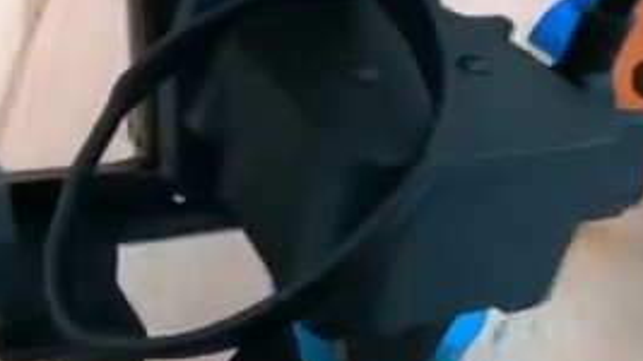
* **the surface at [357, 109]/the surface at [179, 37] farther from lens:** the surface at [179, 37]
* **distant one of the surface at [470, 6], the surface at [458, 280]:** the surface at [470, 6]
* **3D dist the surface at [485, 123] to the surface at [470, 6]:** 33 cm
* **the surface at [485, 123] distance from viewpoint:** 12 cm
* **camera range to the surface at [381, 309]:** 12 cm
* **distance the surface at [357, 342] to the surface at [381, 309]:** 2 cm
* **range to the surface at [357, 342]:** 10 cm
